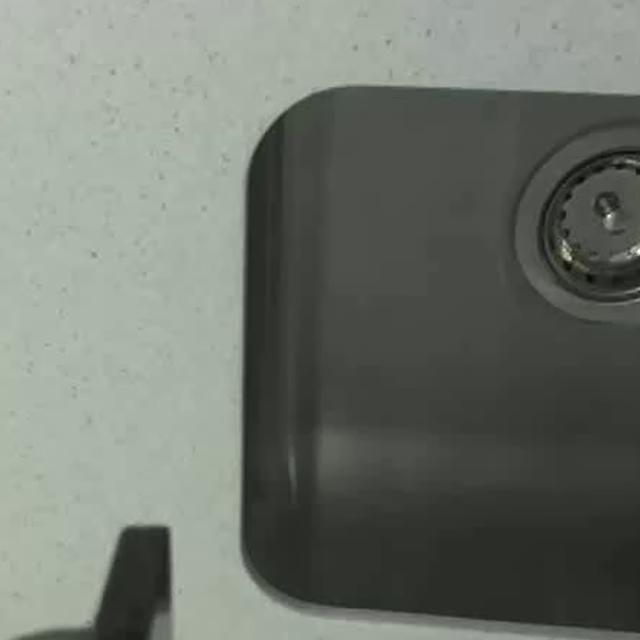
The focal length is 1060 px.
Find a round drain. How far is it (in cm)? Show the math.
Position in the image: (630, 200)
Edges: (624, 126), (624, 320)
Apparent span = 320 - 126 = 194 px
Real span: about 11.1 cm
Distance from the camera = focal length * real span / apparent span = 1060 * 11.1 / 194 = 60.6 cm
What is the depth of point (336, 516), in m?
0.66
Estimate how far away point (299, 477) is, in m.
0.65
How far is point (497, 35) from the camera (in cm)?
39.4
